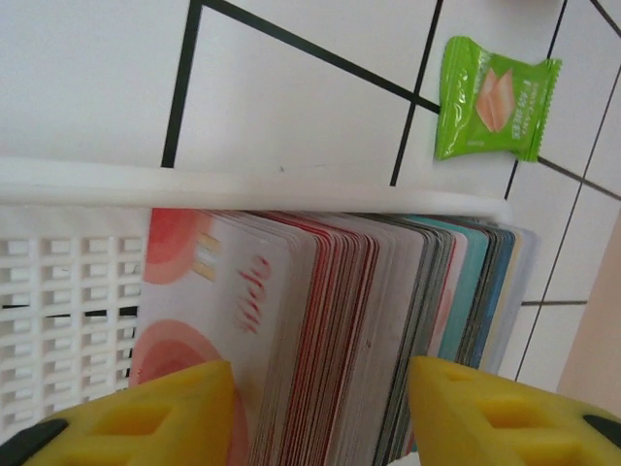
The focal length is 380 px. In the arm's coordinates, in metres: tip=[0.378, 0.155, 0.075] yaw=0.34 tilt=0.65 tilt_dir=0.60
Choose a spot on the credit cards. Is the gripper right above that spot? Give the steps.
Credit cards: pixel (320, 321)
Going straight down, the gripper lands at: (308, 369)
Gap right in the picture ≈ 0.004 m
Gap up in the picture ≈ 0.012 m
Picture right, in the arm's axes = (cos(yaw), sin(yaw)) = (cos(0.34), sin(0.34)) = (0.943, 0.333)
Picture up, in the arm's axes = (-sin(yaw), cos(yaw)) = (-0.333, 0.943)
Move = gap right × picture right + gap up × picture up = 0.004 × (0.943, 0.333) + 0.012 × (-0.333, 0.943) = (0.000, 0.013) m
Goal = tip + move = (0.378, 0.155) + (0.000, 0.013) = (0.378, 0.168) m
Length of the move = √(0.000² + 0.013²) = 0.013 m
Lined up (within 0.02 m)? 0.013 < 0.02, so yes
